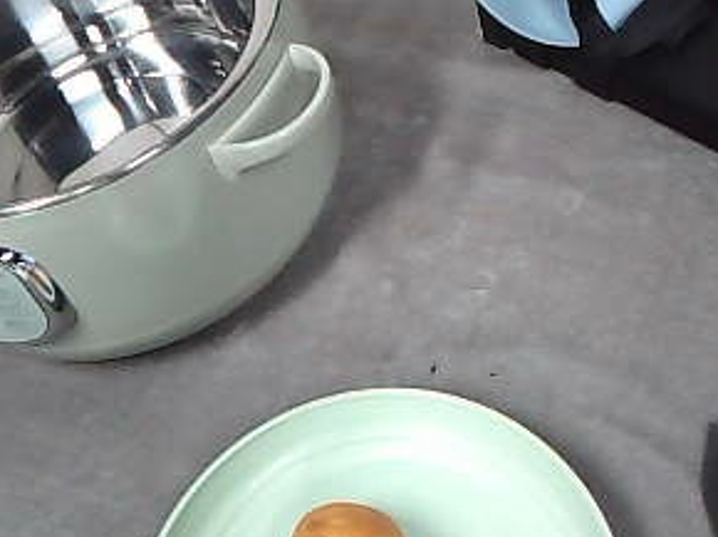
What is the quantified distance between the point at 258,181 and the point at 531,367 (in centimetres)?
15.4

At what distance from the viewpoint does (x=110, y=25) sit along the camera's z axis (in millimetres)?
627

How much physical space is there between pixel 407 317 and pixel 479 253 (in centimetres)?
5.1

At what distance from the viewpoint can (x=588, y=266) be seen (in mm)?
559

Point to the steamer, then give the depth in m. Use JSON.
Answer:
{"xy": [87, 122], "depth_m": 0.642}

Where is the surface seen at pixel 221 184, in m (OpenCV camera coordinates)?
(-0.063, -0.038, 0.506)

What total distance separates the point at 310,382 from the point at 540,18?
0.236 metres

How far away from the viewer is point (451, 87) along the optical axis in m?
0.657

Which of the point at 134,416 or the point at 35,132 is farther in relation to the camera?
the point at 35,132

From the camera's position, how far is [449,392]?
1.751ft

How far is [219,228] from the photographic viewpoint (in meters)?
0.520

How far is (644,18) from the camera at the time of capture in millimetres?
623

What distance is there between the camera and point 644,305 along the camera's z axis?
53.8 centimetres

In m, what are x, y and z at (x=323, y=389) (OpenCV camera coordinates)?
(-0.018, 0.059, 0.550)

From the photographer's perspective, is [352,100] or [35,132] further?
[352,100]

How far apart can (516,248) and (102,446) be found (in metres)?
0.230

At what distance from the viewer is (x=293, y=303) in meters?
0.586
